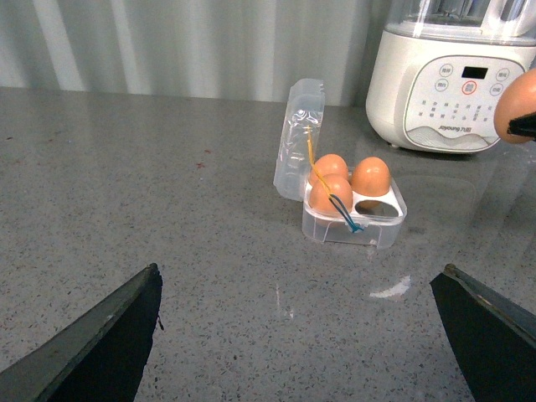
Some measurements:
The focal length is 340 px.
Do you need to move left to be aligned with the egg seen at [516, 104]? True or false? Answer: false
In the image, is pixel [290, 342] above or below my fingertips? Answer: below
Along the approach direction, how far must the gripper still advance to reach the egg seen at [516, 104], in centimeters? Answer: 17.9 cm
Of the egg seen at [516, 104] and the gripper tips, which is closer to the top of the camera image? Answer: the egg seen at [516, 104]
